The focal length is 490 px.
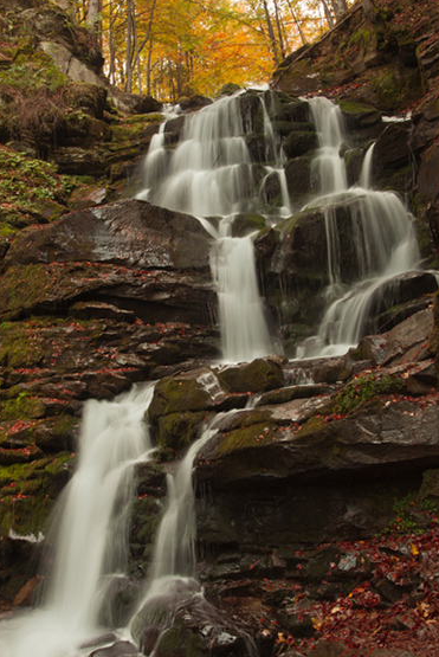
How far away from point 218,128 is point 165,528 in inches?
508

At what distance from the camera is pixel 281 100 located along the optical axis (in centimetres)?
1529

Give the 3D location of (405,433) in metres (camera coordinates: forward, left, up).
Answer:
(5.07, -1.88, -1.07)

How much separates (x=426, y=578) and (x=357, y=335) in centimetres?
504

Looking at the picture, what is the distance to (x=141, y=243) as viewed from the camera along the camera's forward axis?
10.6 m

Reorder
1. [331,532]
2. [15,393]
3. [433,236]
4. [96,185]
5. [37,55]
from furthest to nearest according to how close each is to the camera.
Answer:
[37,55]
[96,185]
[433,236]
[15,393]
[331,532]

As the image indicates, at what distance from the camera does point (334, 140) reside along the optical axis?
1404cm

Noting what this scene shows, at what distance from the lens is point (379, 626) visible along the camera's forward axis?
13.4 feet

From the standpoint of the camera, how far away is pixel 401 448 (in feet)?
16.5

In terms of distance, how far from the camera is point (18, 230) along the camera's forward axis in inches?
470

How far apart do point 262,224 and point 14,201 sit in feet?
21.1

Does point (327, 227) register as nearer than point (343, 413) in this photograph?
No

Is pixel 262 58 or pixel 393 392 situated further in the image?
pixel 262 58

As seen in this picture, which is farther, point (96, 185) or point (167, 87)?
point (167, 87)

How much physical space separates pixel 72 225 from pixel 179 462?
249 inches

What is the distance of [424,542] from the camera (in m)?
4.72

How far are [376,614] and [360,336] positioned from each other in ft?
16.9

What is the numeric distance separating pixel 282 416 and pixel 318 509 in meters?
1.11

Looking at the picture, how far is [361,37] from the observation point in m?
17.2

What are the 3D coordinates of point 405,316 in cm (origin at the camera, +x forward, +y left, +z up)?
(803, -296, 19)

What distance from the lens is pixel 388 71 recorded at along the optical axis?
51.6 ft

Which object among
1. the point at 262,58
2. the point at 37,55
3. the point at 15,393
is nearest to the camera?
the point at 15,393

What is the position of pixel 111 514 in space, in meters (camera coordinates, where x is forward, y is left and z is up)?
(6.57, 1.46, -2.51)
